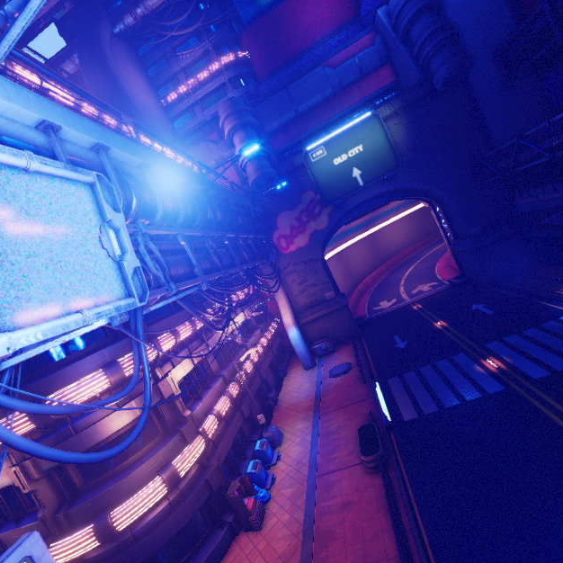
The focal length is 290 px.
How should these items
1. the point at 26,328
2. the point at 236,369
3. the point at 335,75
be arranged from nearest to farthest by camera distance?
the point at 26,328 < the point at 236,369 < the point at 335,75

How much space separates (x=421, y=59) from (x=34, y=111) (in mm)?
27134

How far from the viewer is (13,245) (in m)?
4.36

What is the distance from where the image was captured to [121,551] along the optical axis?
34.7ft

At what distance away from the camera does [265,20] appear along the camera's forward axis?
3646 cm

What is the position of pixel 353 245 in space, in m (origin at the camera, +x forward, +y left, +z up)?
(51.87, -12.94, 6.35)

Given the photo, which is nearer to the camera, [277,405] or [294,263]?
[277,405]

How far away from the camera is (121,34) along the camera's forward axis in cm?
3513

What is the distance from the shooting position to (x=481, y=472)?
35.0 ft

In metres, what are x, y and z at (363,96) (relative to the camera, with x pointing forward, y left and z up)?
(28.27, -7.99, 18.00)

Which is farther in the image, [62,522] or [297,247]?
[297,247]

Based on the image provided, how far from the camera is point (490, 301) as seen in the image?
23.4 m

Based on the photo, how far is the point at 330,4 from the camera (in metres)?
35.1

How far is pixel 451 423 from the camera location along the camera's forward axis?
44.3ft

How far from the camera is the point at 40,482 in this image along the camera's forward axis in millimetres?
10349

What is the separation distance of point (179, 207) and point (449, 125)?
26019mm

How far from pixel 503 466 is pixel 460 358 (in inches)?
326

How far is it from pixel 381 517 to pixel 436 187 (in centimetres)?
2574

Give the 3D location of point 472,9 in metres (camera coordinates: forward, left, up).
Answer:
(22.68, -14.83, 21.14)

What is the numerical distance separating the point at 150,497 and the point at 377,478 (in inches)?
358

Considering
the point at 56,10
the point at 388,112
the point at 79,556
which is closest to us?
the point at 79,556

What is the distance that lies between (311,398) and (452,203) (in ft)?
71.1

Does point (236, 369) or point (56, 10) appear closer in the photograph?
point (236, 369)
